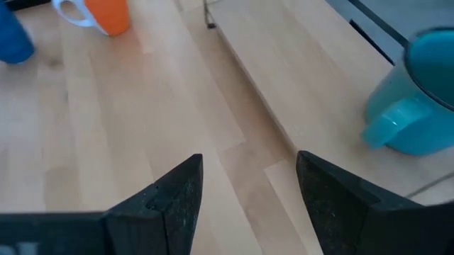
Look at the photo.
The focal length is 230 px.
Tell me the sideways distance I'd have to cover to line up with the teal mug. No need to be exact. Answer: 0.16 meters to the right
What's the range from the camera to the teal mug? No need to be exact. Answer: Around 0.21 meters
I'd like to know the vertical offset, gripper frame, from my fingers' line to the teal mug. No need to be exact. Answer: 0.01 meters up
